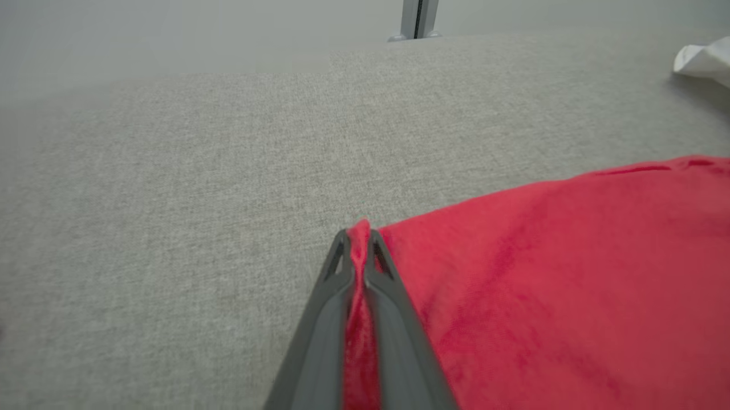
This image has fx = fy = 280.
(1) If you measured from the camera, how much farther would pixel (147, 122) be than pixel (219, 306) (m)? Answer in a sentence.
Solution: Relative to the camera, pixel (147, 122) is deeper than pixel (219, 306) by 0.069 m.
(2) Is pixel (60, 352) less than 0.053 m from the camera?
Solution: no
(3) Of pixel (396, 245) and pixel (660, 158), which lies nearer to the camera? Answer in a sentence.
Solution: Of pixel (396, 245) and pixel (660, 158), the camera is closer to pixel (396, 245).
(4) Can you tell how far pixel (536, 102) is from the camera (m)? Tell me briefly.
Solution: The camera sees pixel (536, 102) at a depth of 0.167 m.
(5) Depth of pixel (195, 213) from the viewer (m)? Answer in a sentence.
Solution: As far as I can tell, pixel (195, 213) is 0.121 m from the camera.
